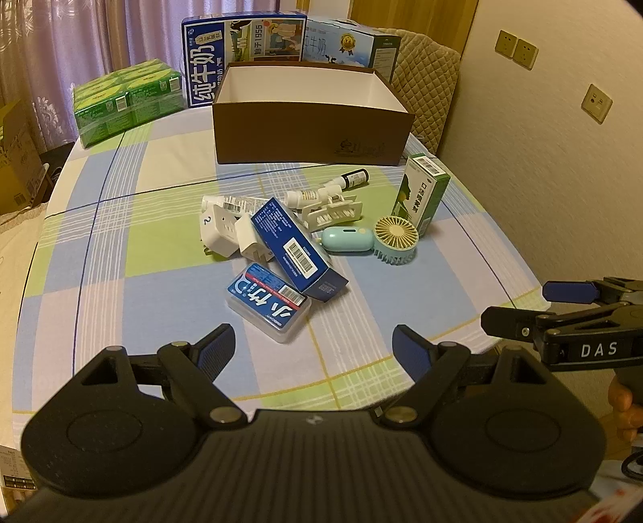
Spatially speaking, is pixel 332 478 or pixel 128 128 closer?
pixel 332 478

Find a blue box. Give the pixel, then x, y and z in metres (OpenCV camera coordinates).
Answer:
(296,250), at (-0.018, -0.006, 0.315)

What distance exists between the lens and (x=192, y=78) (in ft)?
1.867

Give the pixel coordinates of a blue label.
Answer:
(268, 308)

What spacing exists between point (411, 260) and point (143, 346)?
36.5cm

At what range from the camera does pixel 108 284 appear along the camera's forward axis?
0.328 m

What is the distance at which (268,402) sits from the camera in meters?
0.273

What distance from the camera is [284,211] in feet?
1.108

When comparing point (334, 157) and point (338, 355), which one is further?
point (334, 157)

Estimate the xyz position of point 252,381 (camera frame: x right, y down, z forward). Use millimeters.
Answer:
(-63, 129, 285)

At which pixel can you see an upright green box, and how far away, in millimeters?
[420, 193], 376 millimeters

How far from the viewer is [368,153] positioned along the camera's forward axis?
525 mm

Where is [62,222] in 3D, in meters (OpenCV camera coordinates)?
(-0.434, -0.057, 0.379)

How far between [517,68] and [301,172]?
86.8 centimetres

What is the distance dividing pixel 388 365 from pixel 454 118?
1.099 m

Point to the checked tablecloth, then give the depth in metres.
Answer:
(141,250), 0.371 metres

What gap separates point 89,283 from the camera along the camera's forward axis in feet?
1.063

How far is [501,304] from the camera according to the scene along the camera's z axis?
14.72 inches

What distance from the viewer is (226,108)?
0.417 metres

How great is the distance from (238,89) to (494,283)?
65.8cm

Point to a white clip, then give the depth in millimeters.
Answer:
(334, 211), 417 millimeters

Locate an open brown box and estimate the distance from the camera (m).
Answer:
[312, 133], 0.478 m

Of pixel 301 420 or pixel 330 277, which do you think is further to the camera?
pixel 330 277
